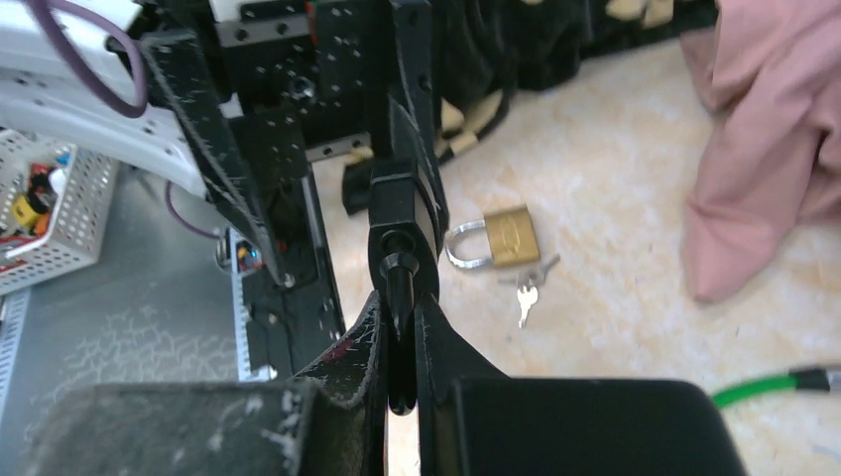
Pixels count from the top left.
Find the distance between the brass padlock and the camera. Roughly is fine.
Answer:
Approximately 482 millimetres.
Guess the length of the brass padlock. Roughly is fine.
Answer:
Approximately 102 millimetres.
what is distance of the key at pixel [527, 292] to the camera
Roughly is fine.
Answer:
Approximately 454 millimetres.
